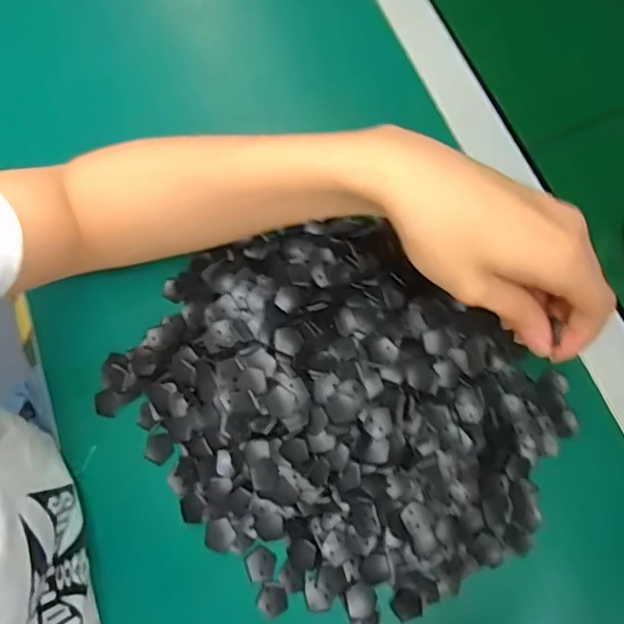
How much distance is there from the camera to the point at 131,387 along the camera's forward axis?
1.280ft

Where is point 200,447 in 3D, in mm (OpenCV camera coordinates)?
(-71, 85, 379)

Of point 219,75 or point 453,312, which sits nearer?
point 453,312

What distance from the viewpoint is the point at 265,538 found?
372 mm

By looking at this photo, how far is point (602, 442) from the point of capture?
387 mm

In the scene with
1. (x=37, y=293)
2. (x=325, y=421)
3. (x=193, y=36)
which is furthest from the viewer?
(x=193, y=36)

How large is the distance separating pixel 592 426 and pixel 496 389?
9.0cm

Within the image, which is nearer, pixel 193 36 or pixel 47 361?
pixel 47 361

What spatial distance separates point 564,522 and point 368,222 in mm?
243

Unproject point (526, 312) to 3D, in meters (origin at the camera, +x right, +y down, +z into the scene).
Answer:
(0.110, -0.001, 0.272)

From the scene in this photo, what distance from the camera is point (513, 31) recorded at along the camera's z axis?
0.586 meters

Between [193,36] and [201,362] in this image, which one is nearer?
[201,362]

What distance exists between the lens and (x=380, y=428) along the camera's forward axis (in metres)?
0.351

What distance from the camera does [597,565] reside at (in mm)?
352

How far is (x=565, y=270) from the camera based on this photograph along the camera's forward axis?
236 mm

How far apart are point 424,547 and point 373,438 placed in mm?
78

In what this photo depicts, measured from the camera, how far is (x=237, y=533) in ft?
1.223

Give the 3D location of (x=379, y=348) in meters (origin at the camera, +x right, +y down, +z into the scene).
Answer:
(0.045, 0.021, 0.355)

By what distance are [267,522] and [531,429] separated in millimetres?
180

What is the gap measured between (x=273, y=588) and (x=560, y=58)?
610 millimetres

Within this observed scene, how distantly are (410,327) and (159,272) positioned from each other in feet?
0.613

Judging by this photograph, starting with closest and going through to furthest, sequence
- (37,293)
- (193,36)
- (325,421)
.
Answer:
(325,421) → (37,293) → (193,36)

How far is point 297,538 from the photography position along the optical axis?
0.367 metres
